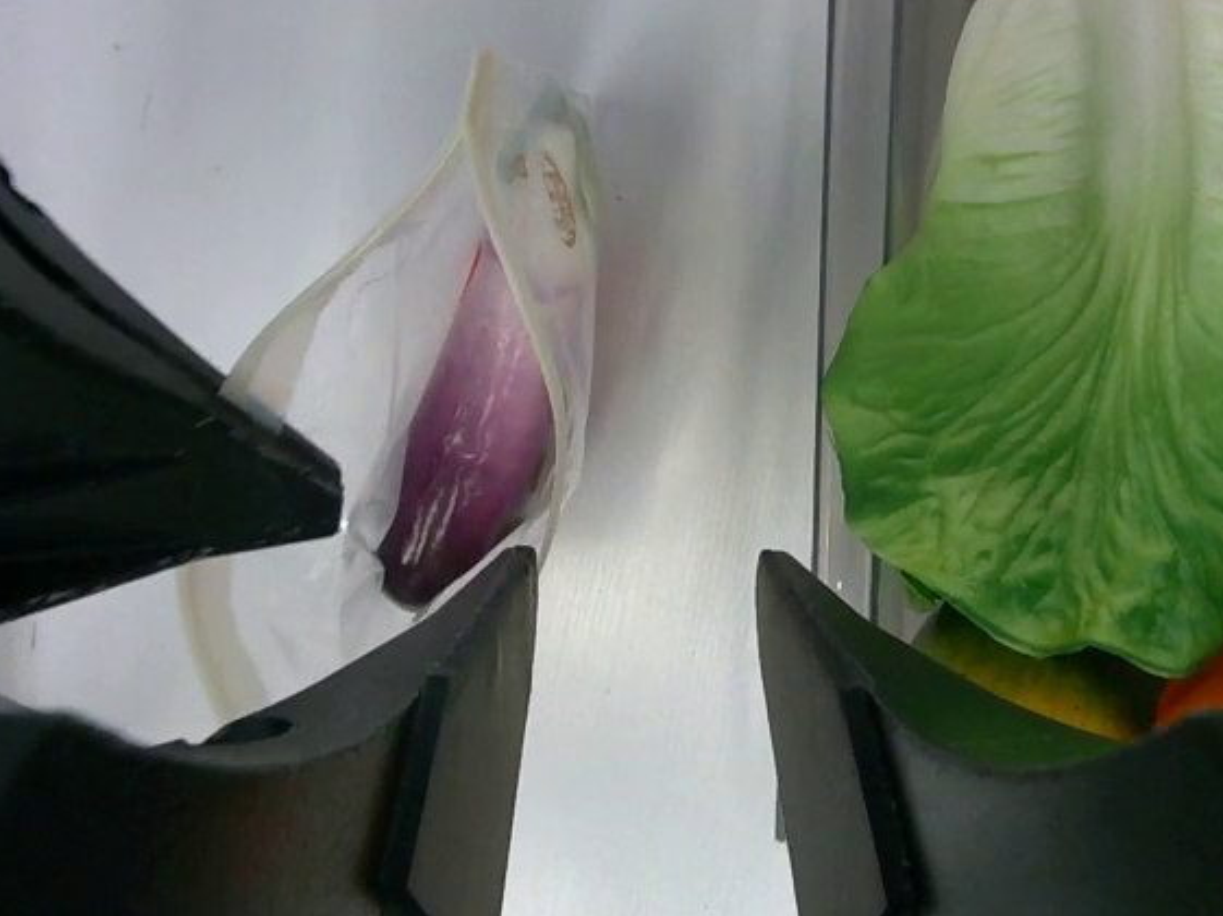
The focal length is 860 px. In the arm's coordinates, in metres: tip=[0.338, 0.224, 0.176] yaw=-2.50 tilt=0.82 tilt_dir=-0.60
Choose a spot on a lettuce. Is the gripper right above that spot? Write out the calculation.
Lettuce: pixel (1084, 387)
Where the gripper would land: (804, 464)
Offset right in the image ~ 0.076 m
Offset up in the image ~ 0.030 m
Image right, in the arm's axes = (cos(yaw), sin(yaw)) = (cos(-2.50), sin(-2.50)) = (-0.801, -0.598)
Image up, in the arm's axes = (-sin(yaw), cos(yaw)) = (0.598, -0.801)
Move = offset right * image right + offset up * image up = 0.076 * (-0.801, -0.598) + 0.030 * (0.598, -0.801) = (-0.043, -0.069) m
Goal = tip + move = (0.338, 0.224) + (-0.043, -0.069) = (0.295, 0.155) m
Distance to move = sqrt((-0.043)**2 + (-0.069)**2) = 0.081 m
Lined up (within 0.02 m)? 0.081 >= 0.02, so no
